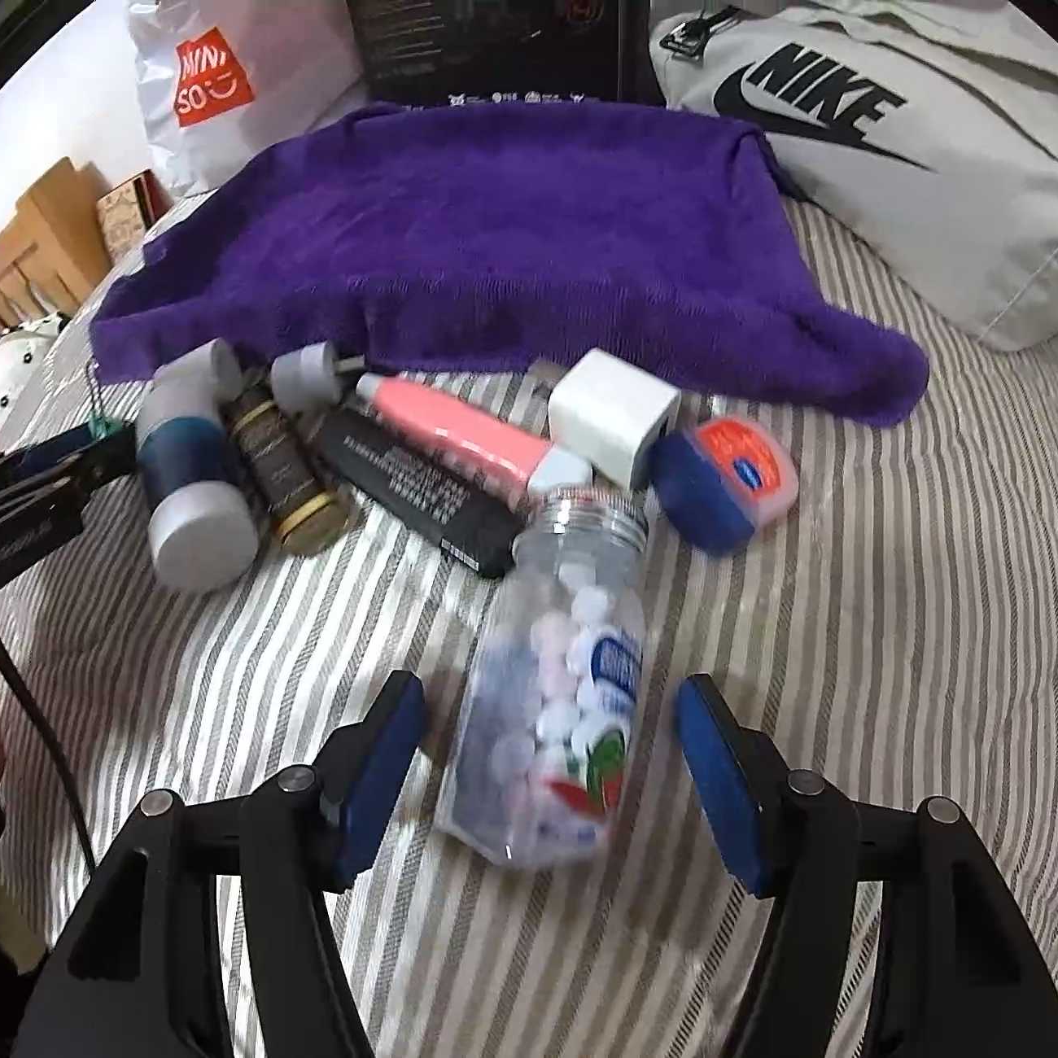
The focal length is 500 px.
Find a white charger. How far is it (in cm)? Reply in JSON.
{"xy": [613, 420], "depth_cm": 12.2}
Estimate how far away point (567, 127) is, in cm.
21.2
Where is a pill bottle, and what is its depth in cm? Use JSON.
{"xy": [560, 692], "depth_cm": 9.1}
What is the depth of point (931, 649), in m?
0.116
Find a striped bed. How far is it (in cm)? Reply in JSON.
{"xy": [906, 652], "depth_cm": 11.6}
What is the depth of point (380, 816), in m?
0.080
